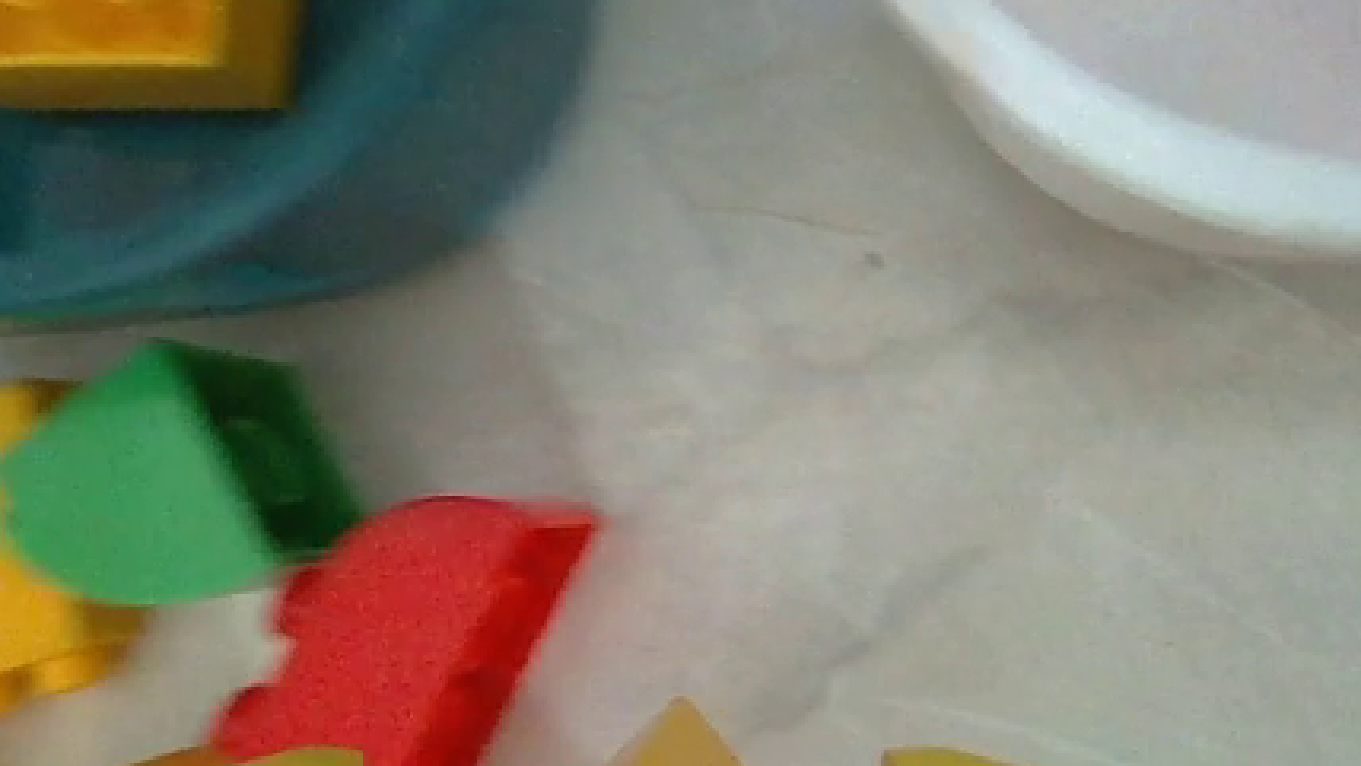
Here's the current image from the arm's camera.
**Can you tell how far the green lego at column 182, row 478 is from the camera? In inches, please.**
Close to 5.7 inches.

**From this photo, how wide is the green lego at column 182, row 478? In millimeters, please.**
My estimate is 41 millimeters.

